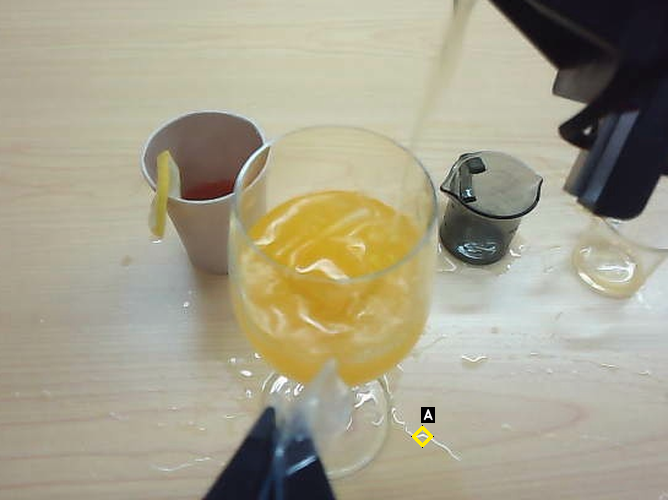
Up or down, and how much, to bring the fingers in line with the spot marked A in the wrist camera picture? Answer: down: 7.6 in
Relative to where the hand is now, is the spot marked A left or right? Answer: right
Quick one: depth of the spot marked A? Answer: 12.6 in
